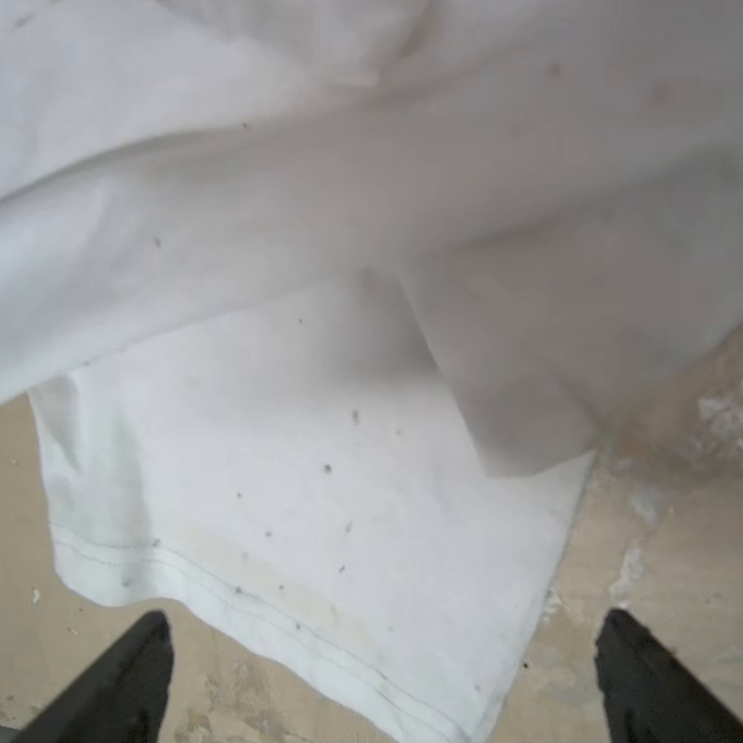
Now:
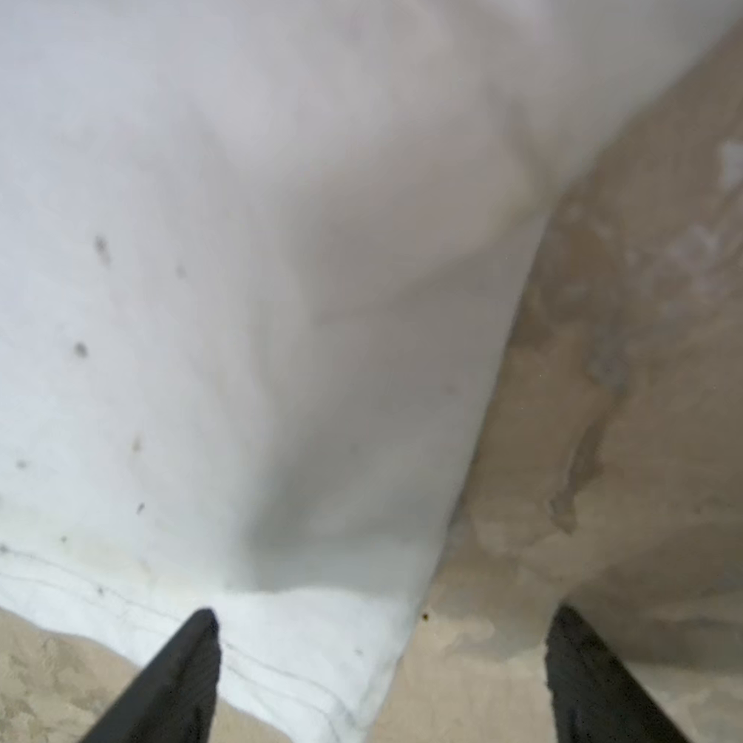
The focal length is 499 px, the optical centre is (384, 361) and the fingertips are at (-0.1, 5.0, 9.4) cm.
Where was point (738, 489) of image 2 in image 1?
[732, 588]
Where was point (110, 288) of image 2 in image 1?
[354, 437]
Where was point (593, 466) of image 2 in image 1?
[639, 566]
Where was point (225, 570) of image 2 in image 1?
[389, 618]
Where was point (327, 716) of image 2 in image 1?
[449, 739]
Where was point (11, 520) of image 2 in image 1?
[250, 570]
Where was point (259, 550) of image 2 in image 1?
[416, 604]
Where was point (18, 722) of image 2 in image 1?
[195, 736]
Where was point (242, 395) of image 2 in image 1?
[421, 504]
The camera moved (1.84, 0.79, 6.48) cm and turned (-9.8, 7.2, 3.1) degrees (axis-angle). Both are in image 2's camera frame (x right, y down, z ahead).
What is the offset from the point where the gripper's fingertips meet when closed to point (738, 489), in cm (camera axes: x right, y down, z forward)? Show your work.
In image 1: (732, 588)
Lens distortion: small
Without the rotation = (732, 588) rotated by (9.8, -7.2, -3.1) degrees = (638, 464)
Disparity in x = 638 - 738 = -100 px
Pixels from centre = 638 - 384 = 254 px
Depth = (focal length · move right - pixels from centre · move ahead) / disparity = (499 · 1.84 - 254 · 6.48) / (-100) = (918.16 - 1645.92) / (-100) = -727.76 / (-100) = 7.3 cm
Right of the camera = (x - centre x) · depth / focal length = (738 - 384) · 7.3 / 499 = 5.2 cm
Down from the camera = (y - centre y) · depth / focal length = (489 - 361) · 7.3 / 499 = 1.9 cm
Offset = (right, down, depth) - fingertips = (5.2, 1.9, 7.3) - (-0.1, 5.0, 9.4) = (5.3, -3.1, -2.1) cm
Between the fingers? no
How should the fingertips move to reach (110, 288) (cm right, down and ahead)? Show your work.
In image 1: (354, 437)
Lens distortion: small
Without the rotation = (354, 437) rotated by (9.8, -7.2, -3.1) degrees = (293, 355)
Disparity in x = 293 - 110 = 183 px
Pixels from centre = 293 - 384 = -91 px
Depth = (focal length · move right - pixels from centre · move ahead) / disparity = (499 · 1.84 - (-91) · 6.48) / 183 = (918.16 - (-589.68)) / 183 = 1507.84 / 183 = 8.2 cm
Right of the camera = (x - centre x) · depth / focal length = (110 - 384) · 8.2 / 499 = -4.5 cm
Down from the camera = (y - centre y) · depth / focal length = (288 - 361) · 8.2 / 499 = -1.2 cm
Offset = (right, down, depth) - fingertips = (-4.5, -1.2, 8.2) - (-0.1, 5.0, 9.4) = (-4.4, -6.2, -1.2) cm
Between the fingers? no
